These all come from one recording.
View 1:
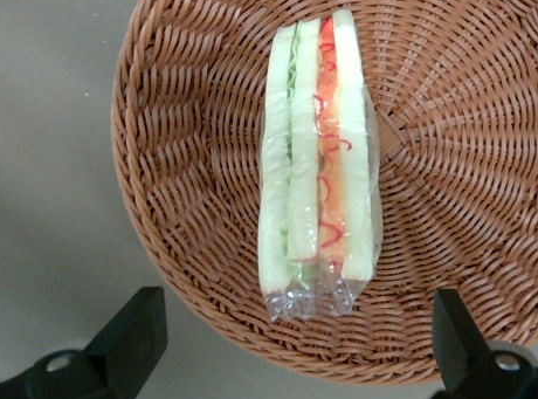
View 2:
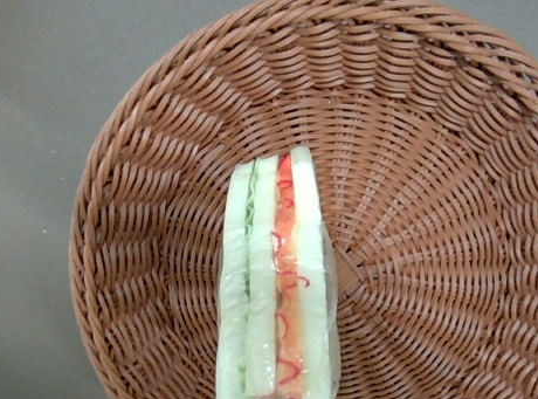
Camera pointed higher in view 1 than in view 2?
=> No.
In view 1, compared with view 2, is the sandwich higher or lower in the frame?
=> Higher.
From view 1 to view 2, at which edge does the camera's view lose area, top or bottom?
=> Bottom.
